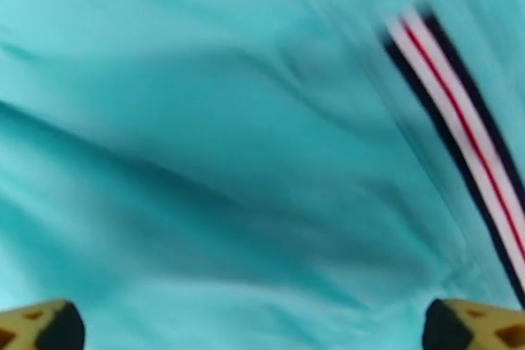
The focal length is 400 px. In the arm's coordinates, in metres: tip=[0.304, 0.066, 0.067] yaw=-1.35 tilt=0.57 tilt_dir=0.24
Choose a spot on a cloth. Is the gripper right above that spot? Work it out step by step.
Cloth: at (254, 119)
Where the gripper would land: (265, 278)
Offset right in the image: about -0.003 m
Offset up in the image: about 0.058 m
Image right, in the arm's axes = (cos(yaw), sin(yaw)) = (cos(-1.35), sin(-1.35)) = (0.219, -0.976)
Image up, in the arm's axes = (-sin(yaw), cos(yaw)) = (0.976, 0.219)
Move = offset right * image right + offset up * image up = -0.003 * (0.219, -0.976) + 0.058 * (0.976, 0.219) = (0.056, 0.016) m
Target = tip + move = (0.304, 0.066) + (0.056, 0.016) = (0.360, 0.082) m
Length of the move = sqrt(0.056^2 + 0.016^2) = 0.058 m
Lined up (within 0.02 m)? 0.058 >= 0.02, so no
